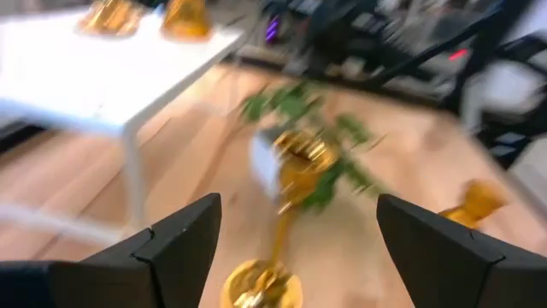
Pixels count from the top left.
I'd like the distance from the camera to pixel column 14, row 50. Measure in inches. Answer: 10.0 in
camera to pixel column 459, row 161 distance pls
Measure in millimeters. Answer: 542 mm
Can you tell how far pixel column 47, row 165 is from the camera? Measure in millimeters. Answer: 314 mm
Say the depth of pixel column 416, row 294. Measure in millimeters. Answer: 83 mm
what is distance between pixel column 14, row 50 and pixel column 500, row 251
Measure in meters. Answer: 0.371 m
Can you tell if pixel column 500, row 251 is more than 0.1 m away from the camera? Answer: nope
